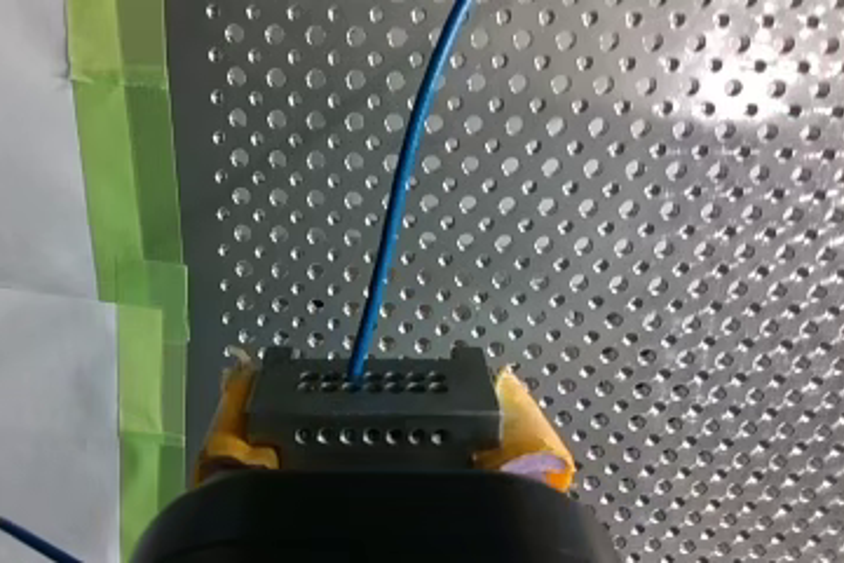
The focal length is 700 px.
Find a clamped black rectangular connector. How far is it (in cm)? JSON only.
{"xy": [409, 416], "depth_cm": 12.2}
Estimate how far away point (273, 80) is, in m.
0.354
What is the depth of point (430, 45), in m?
0.342
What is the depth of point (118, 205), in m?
0.380
